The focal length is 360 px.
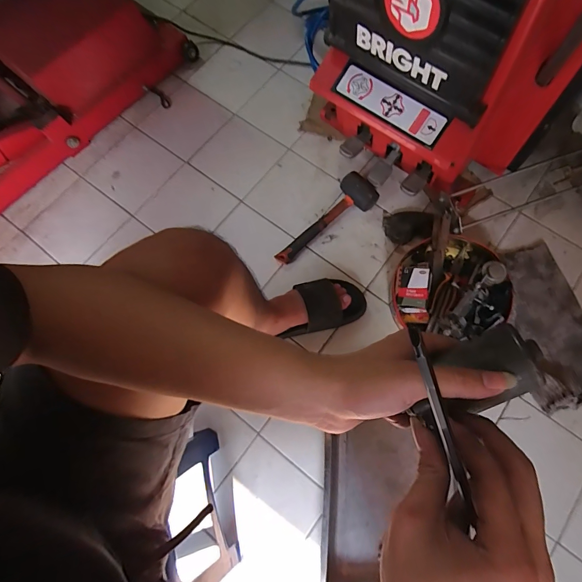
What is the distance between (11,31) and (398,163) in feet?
3.817

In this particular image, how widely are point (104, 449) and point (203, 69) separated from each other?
1056mm

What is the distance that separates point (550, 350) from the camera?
724 mm

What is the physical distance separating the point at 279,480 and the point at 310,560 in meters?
0.145

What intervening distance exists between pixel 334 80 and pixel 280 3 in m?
0.543

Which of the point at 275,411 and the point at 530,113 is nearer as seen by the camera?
the point at 275,411

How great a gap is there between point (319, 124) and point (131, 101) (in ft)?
1.700

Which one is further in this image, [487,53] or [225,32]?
[225,32]

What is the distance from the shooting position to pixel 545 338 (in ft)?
2.411

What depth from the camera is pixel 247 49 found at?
1049 millimetres

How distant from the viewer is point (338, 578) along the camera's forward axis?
67.1 centimetres

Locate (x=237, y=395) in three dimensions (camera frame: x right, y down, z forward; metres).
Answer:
(-0.035, 0.074, 0.266)

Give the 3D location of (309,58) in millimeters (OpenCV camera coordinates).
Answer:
(61, -657, 983)

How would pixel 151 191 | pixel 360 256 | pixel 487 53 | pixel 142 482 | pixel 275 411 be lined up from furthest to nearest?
pixel 151 191 → pixel 360 256 → pixel 487 53 → pixel 142 482 → pixel 275 411

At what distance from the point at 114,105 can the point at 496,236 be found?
1069 millimetres

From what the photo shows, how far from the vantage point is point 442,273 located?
760 mm

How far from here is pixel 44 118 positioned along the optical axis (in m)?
0.942

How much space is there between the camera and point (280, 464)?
2.486 ft

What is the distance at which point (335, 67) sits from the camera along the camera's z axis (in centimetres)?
69.7

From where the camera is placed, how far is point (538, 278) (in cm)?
76.1

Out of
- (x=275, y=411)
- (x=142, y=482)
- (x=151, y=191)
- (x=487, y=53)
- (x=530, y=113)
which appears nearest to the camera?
(x=275, y=411)

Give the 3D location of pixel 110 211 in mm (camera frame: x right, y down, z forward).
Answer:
(-443, -205, 970)

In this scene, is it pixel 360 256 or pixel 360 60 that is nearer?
pixel 360 60
